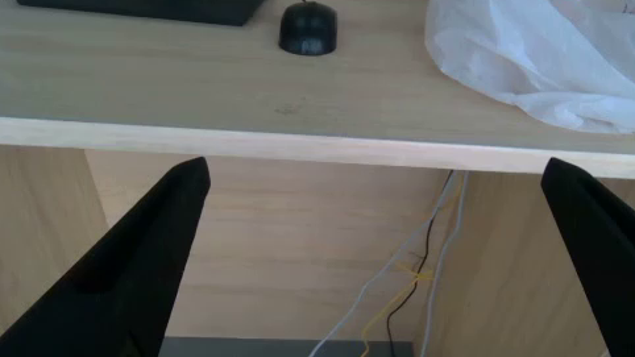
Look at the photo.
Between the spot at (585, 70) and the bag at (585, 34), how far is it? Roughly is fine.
Just about 1 inch.
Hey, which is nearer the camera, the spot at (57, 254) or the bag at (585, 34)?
The bag at (585, 34) sits closer.
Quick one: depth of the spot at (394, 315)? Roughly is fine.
It's roughly 40 inches from the lens.
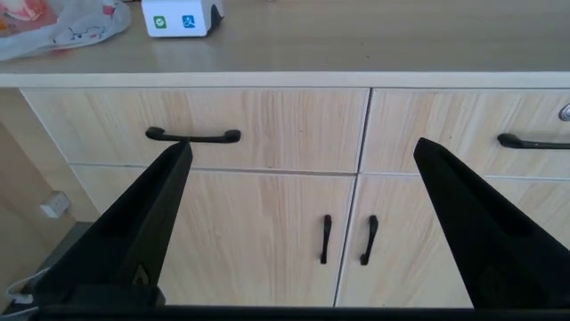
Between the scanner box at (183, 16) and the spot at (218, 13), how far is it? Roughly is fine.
Just about 4 inches.
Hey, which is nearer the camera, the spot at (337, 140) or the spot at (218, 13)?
The spot at (337, 140) sits closer.
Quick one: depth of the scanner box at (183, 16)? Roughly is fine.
It's roughly 16 inches from the lens.
